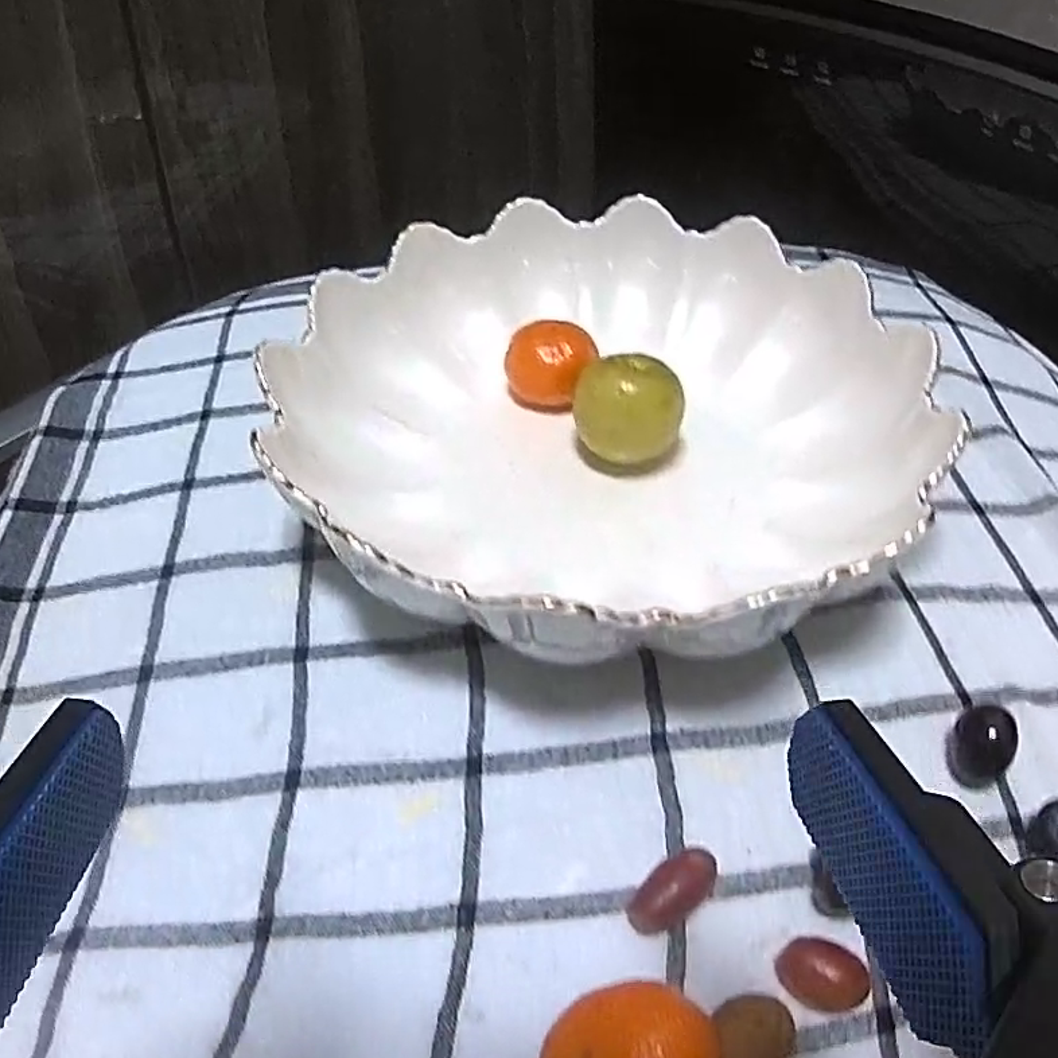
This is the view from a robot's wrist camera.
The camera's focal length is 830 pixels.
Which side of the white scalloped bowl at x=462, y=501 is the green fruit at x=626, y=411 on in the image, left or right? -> right
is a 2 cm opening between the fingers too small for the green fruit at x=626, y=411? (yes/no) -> Yes
